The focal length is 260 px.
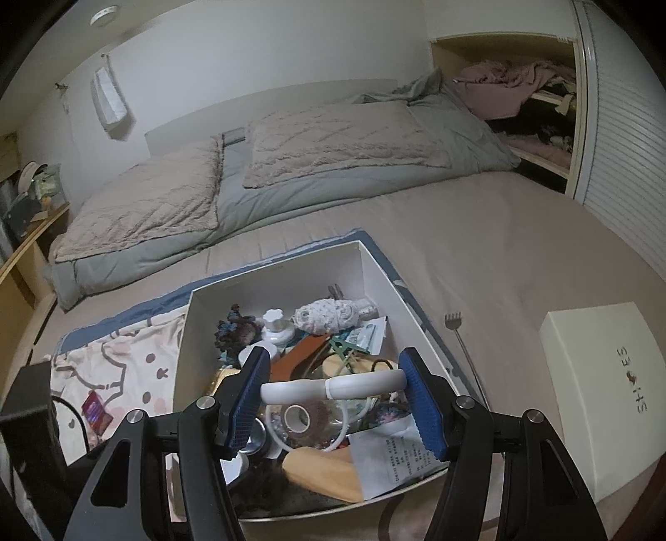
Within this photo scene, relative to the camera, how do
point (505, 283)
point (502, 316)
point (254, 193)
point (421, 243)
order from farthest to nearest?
point (254, 193) > point (421, 243) > point (505, 283) > point (502, 316)

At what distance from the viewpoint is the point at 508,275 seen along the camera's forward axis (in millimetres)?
421

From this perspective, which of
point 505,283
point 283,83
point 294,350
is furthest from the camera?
point 283,83

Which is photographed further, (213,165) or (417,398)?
(213,165)

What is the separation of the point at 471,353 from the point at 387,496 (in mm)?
257

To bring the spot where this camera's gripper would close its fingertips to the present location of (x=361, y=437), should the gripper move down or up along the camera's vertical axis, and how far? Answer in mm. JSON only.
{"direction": "down", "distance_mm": 86}

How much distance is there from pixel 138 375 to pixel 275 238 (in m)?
0.468

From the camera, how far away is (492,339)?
335 millimetres

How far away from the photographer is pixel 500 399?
0.264m

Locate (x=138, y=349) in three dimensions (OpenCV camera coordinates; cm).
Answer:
(-38.9, 12.6, 39.0)

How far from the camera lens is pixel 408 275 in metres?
0.469

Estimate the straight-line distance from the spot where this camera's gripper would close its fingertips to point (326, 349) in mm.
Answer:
170

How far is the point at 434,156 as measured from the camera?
0.727m

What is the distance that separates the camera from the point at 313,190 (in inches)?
27.77

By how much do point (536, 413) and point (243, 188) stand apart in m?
0.801

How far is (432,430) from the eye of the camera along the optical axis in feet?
0.227

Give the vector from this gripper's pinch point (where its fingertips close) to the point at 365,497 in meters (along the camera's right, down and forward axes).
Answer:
(0.025, 0.142, 0.033)

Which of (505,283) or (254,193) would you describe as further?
(254,193)

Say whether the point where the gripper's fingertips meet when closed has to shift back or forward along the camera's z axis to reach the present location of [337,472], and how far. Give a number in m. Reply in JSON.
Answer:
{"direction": "forward", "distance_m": 0.051}

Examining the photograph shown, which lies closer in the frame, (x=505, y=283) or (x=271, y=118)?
(x=505, y=283)

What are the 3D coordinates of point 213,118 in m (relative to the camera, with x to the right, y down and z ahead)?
(-0.488, -0.676, 0.787)

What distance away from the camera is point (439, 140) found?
29.30 inches

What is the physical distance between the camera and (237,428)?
6.8cm

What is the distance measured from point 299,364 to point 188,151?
892mm

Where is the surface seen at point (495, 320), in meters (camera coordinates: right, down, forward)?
(0.261, 0.056, 0.357)

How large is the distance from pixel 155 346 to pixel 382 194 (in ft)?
2.341

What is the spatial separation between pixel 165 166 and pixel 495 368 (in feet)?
3.529
